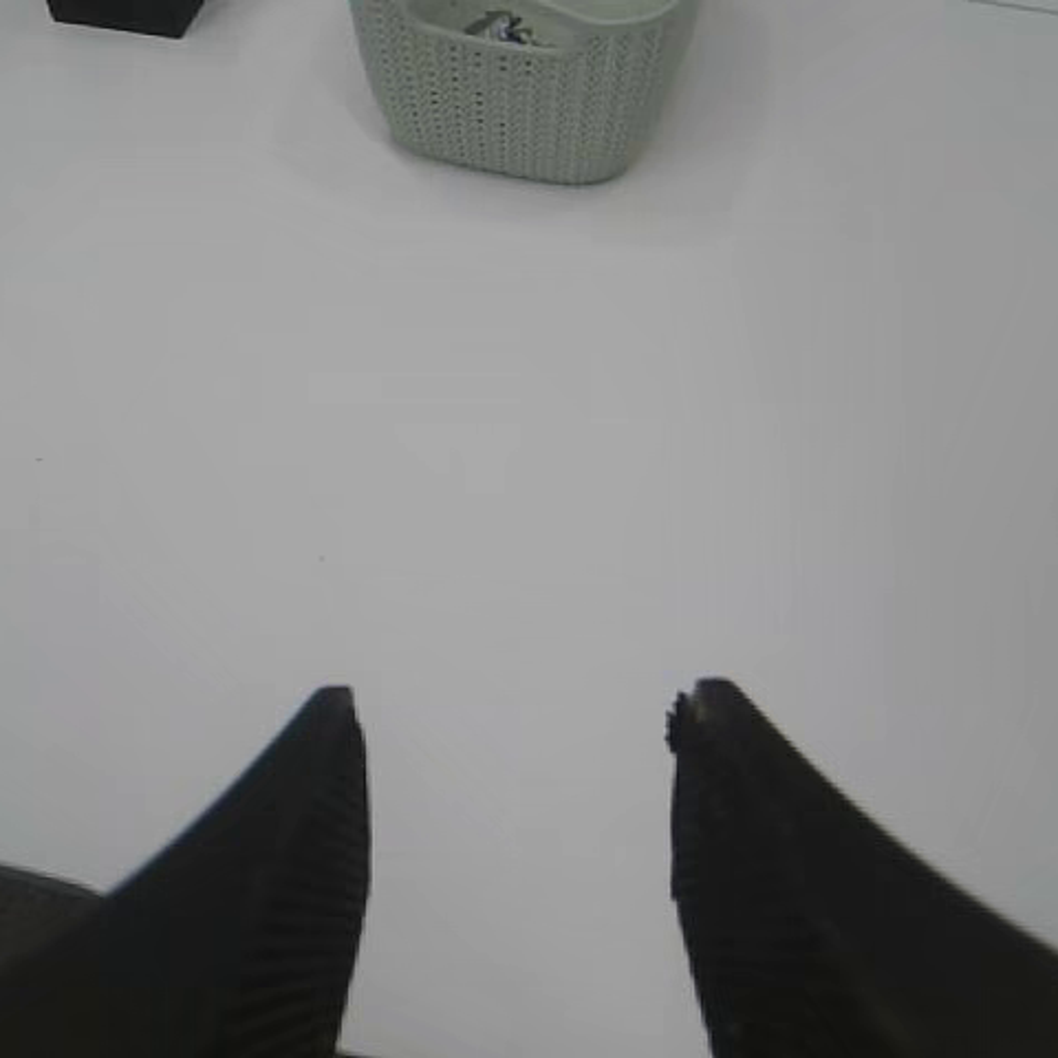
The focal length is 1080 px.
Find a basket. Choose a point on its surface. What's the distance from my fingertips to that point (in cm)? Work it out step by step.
Where the fingertips would meet: at (517, 713), depth ≈ 12.1 cm
Basket: at (523, 100), depth ≈ 46.4 cm
Forward = object depth − fingertip depth = 46.4 − 12.1 = 34.3 cm
Right of the fingertips ≈ -0.1 cm
Down from the fingertips ≈ -19.1 cm
Distance = √(forward² + right² + down²) = √(34.3² + (-0.1)² + (-19.1)²) = 39.3 cm
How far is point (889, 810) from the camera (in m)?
0.342
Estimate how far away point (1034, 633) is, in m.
0.379
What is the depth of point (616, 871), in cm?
32.8
